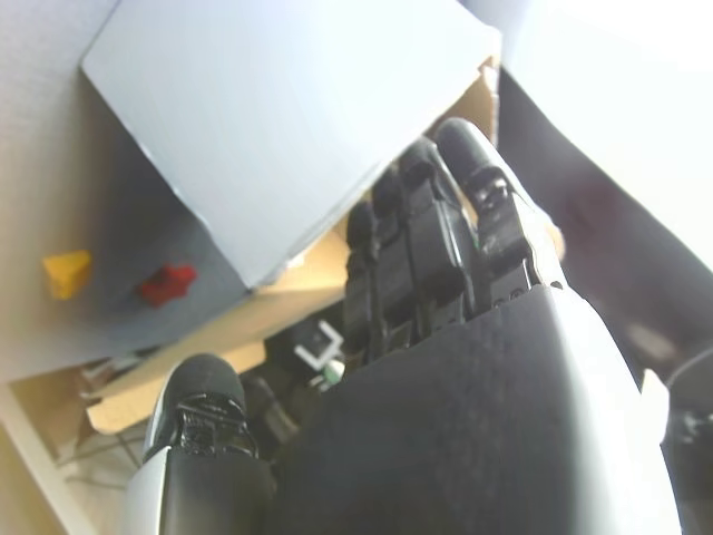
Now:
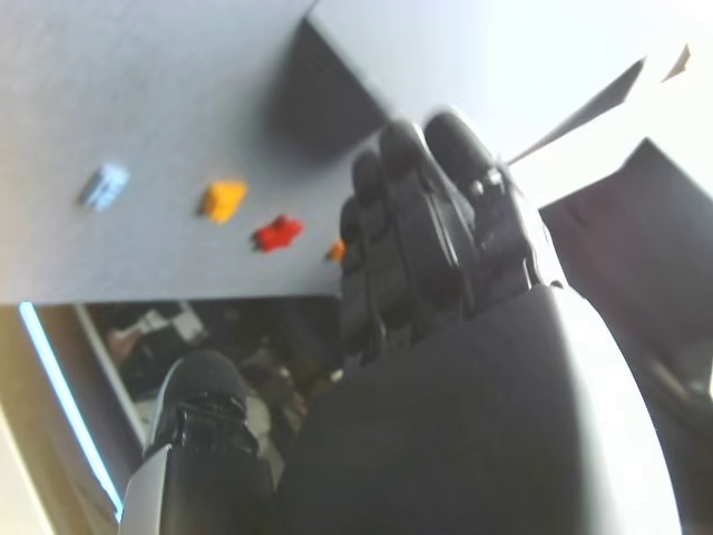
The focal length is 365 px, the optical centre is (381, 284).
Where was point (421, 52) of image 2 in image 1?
[195, 113]
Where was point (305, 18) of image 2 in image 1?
[80, 67]
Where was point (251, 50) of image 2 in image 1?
[15, 120]
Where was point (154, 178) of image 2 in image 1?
out of view
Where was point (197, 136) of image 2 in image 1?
out of view
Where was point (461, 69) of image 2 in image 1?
[239, 134]
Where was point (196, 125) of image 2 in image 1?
out of view
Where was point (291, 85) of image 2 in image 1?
[99, 143]
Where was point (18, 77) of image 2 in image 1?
out of view
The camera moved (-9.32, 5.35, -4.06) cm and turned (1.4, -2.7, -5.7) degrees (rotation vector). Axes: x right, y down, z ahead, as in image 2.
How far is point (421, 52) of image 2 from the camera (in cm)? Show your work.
Match in image 1: (195, 113)
Lens distortion: small
Corrected for the turn = (195, 113) rotated by (-1.4, 2.7, 5.7) degrees = (235, 111)
Parallax in x = 235 - 421 = -186 px
Pixels from centre = 235 - 381 = -146 px
Depth = (focal length * move right - pixels from centre * move ahead) / parallax = (365 * (-9.32) - (-146) * (-4.06)) / (-186) = (-3401.8 - 592.76) / (-186) = -3994.56 / (-186) = 21.5 cm
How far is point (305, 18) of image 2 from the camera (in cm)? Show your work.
Match in image 1: (80, 67)
Lens distortion: small
Corrected for the turn = (80, 67) rotated by (-1.4, 2.7, 5.7) degrees = (133, 60)
Parallax in x = 133 - 305 = -172 px
Pixels from centre = 133 - 381 = -248 px
Depth = (focal length * move right - pixels from centre * move ahead) / parallax = (365 * (-9.32) - (-248) * (-4.06)) / (-172) = (-3401.8 - 1006.88) / (-172) = -4408.68 / (-172) = 25.6 cm
